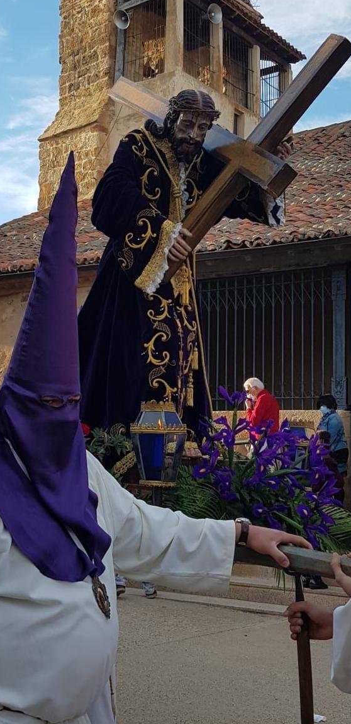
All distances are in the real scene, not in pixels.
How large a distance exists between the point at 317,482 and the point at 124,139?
7.15 ft

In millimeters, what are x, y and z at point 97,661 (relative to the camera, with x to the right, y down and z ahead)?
(-180, 683, 2207)

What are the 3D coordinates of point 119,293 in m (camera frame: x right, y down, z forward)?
(-0.27, -0.33, 4.52)

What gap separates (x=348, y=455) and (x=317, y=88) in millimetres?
7705

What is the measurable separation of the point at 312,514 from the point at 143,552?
686 mm

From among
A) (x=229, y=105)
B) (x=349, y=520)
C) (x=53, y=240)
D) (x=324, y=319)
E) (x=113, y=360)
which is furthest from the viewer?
(x=229, y=105)

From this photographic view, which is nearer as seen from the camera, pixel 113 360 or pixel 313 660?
pixel 113 360

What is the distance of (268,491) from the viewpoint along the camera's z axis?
124 inches

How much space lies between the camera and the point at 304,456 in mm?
3274

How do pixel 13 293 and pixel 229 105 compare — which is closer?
pixel 13 293

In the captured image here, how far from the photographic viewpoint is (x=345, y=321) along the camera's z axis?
1261 centimetres

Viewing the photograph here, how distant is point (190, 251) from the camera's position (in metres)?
4.46

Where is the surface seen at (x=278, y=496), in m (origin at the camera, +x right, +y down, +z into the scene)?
(0.33, 0.44, 3.13)

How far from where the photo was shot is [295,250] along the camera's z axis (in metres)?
12.3

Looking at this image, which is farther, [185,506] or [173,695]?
[173,695]

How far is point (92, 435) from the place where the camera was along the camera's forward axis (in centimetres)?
409

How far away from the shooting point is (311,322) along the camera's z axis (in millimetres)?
12498

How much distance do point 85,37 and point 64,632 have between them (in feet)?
64.4

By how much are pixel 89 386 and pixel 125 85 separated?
183 cm

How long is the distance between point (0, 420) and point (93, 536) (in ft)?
1.17

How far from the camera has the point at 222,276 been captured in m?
13.3

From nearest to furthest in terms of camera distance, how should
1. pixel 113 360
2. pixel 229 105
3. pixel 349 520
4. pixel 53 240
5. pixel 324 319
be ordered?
pixel 53 240, pixel 349 520, pixel 113 360, pixel 324 319, pixel 229 105

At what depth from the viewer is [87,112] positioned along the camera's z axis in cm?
1948
